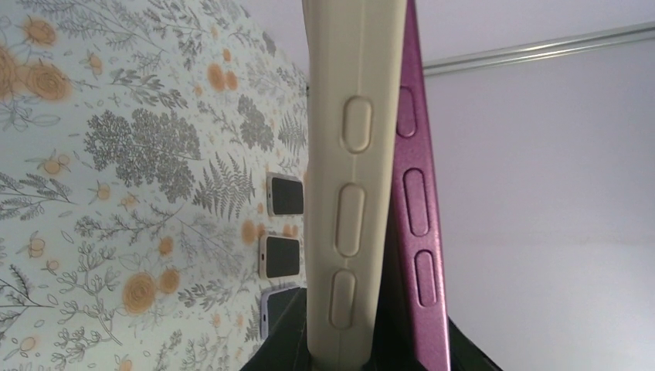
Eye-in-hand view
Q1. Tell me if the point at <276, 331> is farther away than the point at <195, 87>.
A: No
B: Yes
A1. A: No

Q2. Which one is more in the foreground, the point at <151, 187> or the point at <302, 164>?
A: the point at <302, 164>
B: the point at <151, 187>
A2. B: the point at <151, 187>

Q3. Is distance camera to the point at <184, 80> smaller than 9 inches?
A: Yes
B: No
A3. B: No

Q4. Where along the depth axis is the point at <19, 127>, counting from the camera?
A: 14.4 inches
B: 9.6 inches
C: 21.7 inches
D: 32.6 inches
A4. B: 9.6 inches

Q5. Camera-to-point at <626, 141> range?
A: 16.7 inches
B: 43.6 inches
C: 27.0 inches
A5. C: 27.0 inches

